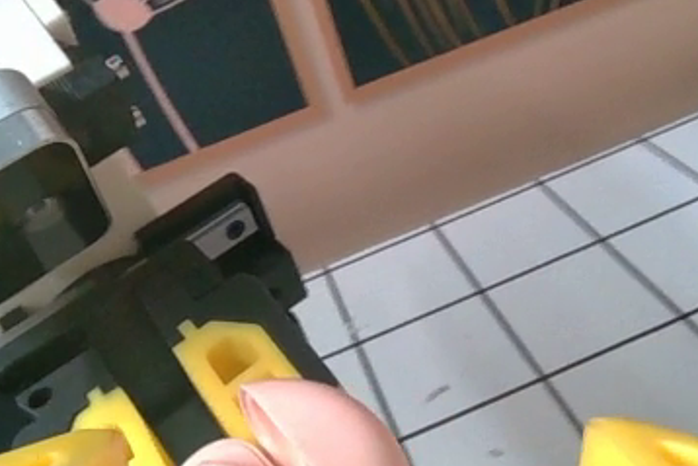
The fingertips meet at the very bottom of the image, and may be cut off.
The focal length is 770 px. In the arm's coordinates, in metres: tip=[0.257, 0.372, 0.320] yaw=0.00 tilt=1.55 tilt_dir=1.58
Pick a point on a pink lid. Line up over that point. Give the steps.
Pink lid: pixel (314, 429)
Spot straight below the gripper: below the image
Error right in the image ≈ -0.014 m
Error up in the image ≈ 0.033 m
Image right, in the arm's axes = (cos(yaw), sin(yaw)) = (cos(0.00), sin(0.00)) = (1.000, 0.000)
Image up, in the arm's axes = (-sin(yaw), cos(yaw)) = (0.000, 1.000)
Move = error right × image right + error up × image up = -0.014 × (1.000, 0.000) + 0.033 × (0.000, 1.000) = (-0.014, 0.033) m
Target = tip + move = (0.257, 0.372) + (-0.014, 0.033) = (0.243, 0.405) m
Distance to move = √((-0.014)² + 0.033²) = 0.036 m
Lined up already (within 0.02 m)? 0.036 ≥ 0.02, so no
